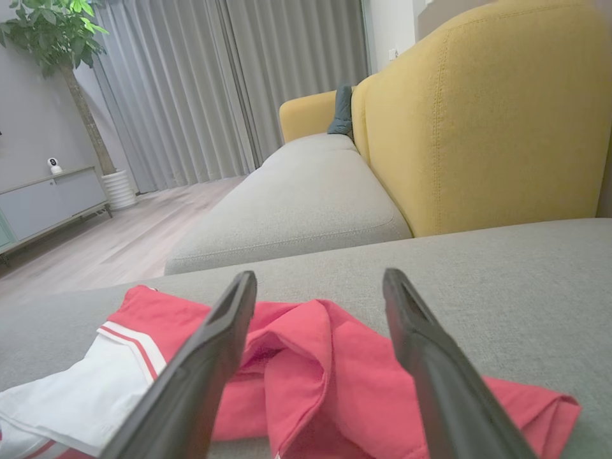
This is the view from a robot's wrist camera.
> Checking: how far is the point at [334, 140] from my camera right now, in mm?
Maybe 2082 mm.
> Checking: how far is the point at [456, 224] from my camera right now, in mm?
Maybe 564 mm.
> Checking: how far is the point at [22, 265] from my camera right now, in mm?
Maybe 2120 mm.
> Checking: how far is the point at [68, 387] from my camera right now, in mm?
Maybe 239 mm.
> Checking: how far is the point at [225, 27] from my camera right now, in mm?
Maybe 3449 mm.
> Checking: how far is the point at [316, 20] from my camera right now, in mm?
Maybe 3370 mm.
